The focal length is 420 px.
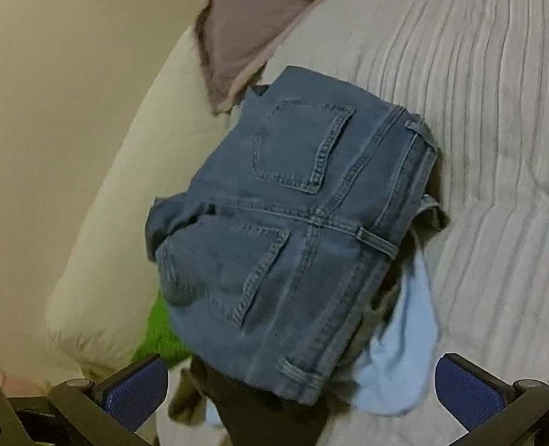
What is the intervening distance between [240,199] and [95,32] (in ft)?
2.613

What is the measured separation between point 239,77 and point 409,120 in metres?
0.512

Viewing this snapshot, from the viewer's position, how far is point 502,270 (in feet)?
1.194

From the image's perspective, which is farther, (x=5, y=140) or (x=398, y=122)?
(x=5, y=140)

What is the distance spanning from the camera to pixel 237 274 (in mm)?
411

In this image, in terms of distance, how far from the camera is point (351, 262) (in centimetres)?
39.5

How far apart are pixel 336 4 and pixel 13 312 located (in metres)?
0.957

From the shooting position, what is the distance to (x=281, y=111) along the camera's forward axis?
0.495 m

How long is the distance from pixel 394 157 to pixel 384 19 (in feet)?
0.901

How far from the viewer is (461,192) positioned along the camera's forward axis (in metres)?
0.441

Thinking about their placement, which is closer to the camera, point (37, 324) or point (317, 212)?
point (317, 212)

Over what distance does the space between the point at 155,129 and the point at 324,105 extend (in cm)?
57.8

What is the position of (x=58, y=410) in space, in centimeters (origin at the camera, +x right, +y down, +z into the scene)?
(-4.4, 3.7, 7.4)

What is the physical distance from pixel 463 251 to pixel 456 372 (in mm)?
330

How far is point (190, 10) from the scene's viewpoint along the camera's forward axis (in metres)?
1.077

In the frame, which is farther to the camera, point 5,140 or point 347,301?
point 5,140

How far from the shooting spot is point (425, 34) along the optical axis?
19.79 inches

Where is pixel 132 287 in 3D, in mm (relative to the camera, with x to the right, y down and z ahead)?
(-304, 133, 886)

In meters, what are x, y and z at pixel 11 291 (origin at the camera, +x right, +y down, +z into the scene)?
(-0.629, 0.148, 0.890)

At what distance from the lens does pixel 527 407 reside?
0.233 feet

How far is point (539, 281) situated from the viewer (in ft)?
1.087
